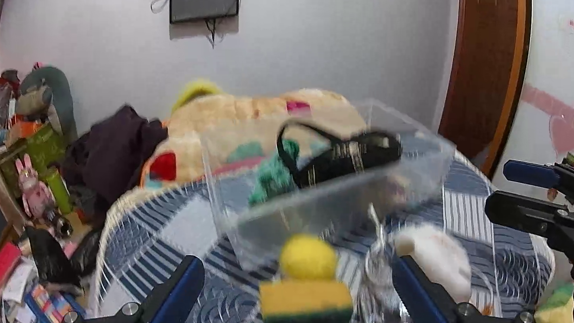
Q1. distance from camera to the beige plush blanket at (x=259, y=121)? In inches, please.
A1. 11.7 in.

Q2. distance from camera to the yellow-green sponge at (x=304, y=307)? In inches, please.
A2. 6.0 in.

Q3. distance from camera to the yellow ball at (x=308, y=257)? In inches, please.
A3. 7.0 in.

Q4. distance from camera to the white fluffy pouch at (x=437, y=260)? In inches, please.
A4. 5.4 in.

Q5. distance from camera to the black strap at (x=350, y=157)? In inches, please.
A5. 8.1 in.

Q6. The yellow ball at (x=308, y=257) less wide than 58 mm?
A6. Yep.

